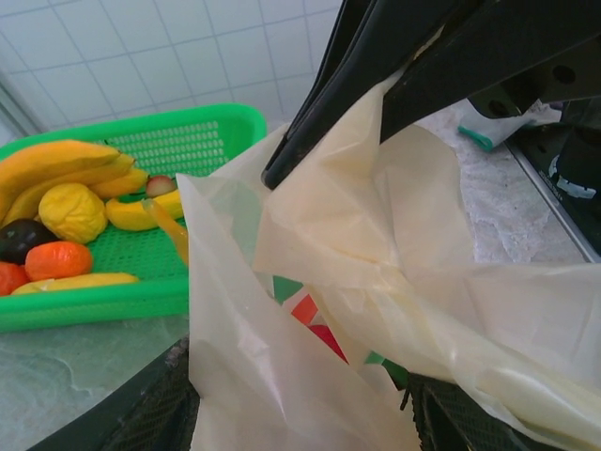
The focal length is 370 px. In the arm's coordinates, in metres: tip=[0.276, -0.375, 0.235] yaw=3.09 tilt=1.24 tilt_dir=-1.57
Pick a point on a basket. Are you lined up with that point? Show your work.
Basket: at (178, 141)
Going straight down, the gripper lands at: (304, 354)
Gap right in the image ≈ -0.181 m
Gap up in the image ≈ 0.357 m
Image right, in the arm's axes = (cos(yaw), sin(yaw)) = (cos(3.09), sin(3.09)) = (-0.999, 0.052)
Image up, in the arm's axes = (-sin(yaw), cos(yaw)) = (-0.052, -0.999)
Move = gap right × image right + gap up × image up = -0.181 × (-0.999, 0.052) + 0.357 × (-0.052, -0.999) = (0.162, -0.366) m
Target = tip + move = (0.276, -0.375) + (0.162, -0.366) = (0.438, -0.741) m
Length of the move = √(0.162² + (-0.366)²) = 0.400 m
Lined up (within 0.02 m)? 0.400 ≥ 0.02, so no
